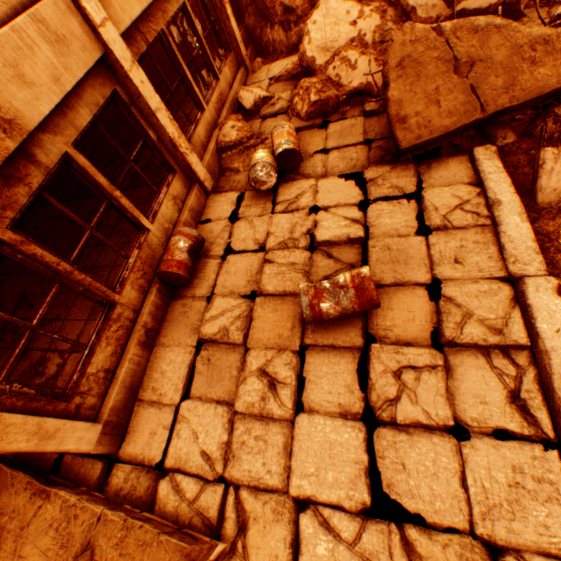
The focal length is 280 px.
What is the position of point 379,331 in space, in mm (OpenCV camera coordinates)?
(1257, 653, 3574)

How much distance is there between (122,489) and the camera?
363 cm

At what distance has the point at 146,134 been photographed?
4.89 m

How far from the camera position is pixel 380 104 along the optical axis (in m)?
5.96

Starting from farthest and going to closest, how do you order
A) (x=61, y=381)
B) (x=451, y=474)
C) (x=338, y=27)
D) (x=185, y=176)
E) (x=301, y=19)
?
(x=301, y=19) > (x=338, y=27) > (x=185, y=176) > (x=61, y=381) > (x=451, y=474)

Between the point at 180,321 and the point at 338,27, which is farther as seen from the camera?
the point at 338,27

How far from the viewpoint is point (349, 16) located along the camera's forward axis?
642 centimetres

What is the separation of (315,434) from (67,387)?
3117 millimetres

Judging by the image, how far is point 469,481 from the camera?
2609mm

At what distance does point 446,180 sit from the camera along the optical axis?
14.6 feet

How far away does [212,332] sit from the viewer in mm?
4246

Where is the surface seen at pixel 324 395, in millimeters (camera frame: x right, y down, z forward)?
(537, 1398, 3402)

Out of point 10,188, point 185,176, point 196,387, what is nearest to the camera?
point 10,188

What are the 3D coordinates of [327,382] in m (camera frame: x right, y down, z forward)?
(0.58, 1.26, 3.47)

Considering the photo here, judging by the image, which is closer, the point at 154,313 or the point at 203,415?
the point at 203,415

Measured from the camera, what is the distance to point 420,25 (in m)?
4.68

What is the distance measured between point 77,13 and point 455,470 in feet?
22.6

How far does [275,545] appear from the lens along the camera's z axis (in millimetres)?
2814

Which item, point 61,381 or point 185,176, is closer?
point 61,381

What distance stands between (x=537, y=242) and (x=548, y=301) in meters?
1.05

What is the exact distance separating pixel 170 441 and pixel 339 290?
2.97 meters

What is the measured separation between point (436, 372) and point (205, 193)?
17.9ft

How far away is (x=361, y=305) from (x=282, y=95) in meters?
6.50
